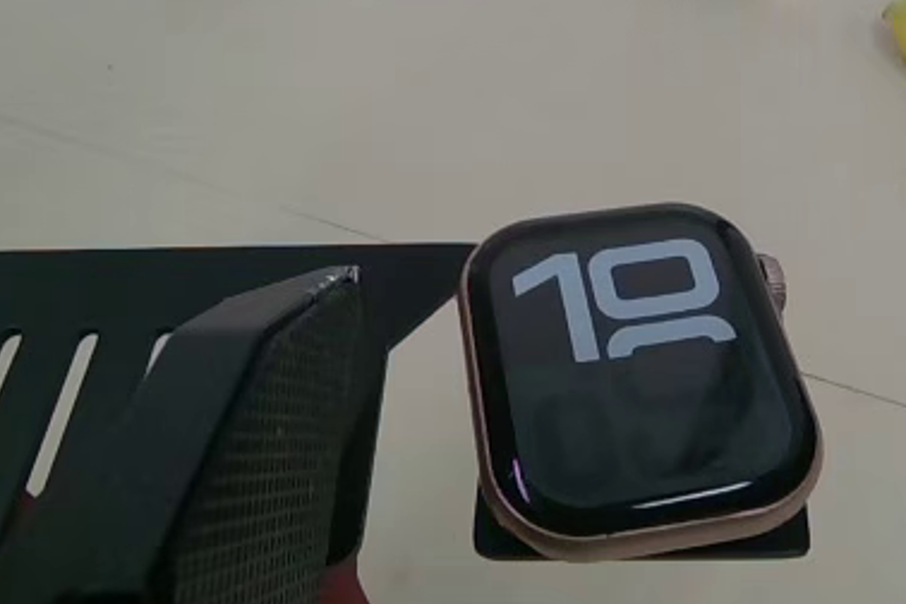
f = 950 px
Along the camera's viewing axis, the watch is 98 mm out.
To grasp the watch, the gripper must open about 34 mm.
